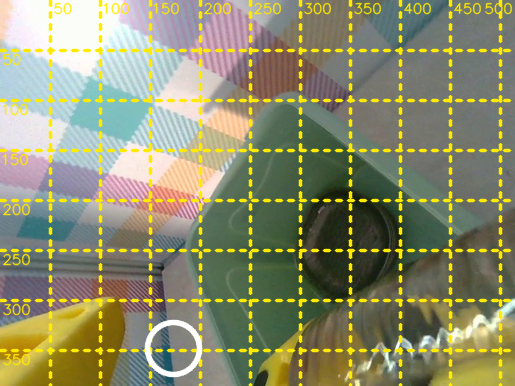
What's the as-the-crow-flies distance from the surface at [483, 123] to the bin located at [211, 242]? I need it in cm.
36.1cm
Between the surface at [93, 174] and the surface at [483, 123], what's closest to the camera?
the surface at [483, 123]
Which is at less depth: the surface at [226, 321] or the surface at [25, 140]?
the surface at [226, 321]
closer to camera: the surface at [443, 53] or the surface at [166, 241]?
the surface at [443, 53]
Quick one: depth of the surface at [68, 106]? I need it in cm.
42.6cm
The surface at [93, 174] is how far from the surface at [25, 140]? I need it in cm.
11.3cm
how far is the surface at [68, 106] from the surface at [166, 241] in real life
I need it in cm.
44.8cm
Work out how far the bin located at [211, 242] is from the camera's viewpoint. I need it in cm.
42.7cm
